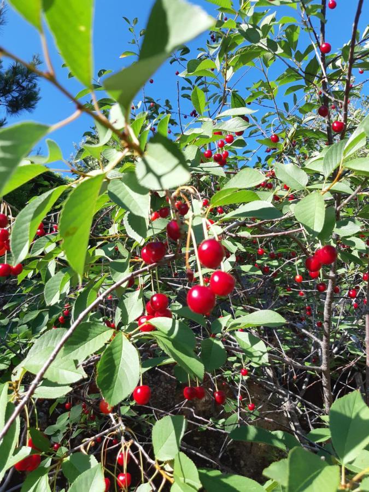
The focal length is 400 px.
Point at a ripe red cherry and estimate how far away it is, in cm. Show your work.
Location: (200, 299)
Endpoints: (191, 288), (210, 310)
Size in the image = √((210 − 191)² + (310 − 288)²) = 29 px
Physical size ≈ 1.9 cm
Depth = focal length × physical size / size in the image = 400 × 1.9 / 29 = 26.2 cm
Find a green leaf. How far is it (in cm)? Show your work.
Location: (78, 221)
Endpoints: (80, 279), (89, 177)
Size in the image = √((89 − 80)² + (279 − 177)²) = 102 px
Physical size ≈ 5.4 cm
Depth = focal length × physical size / size in the image = 400 × 5.4 / 102 = 21.2 cm
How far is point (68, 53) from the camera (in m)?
0.167
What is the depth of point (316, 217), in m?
0.304
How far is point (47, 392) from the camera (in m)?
0.340
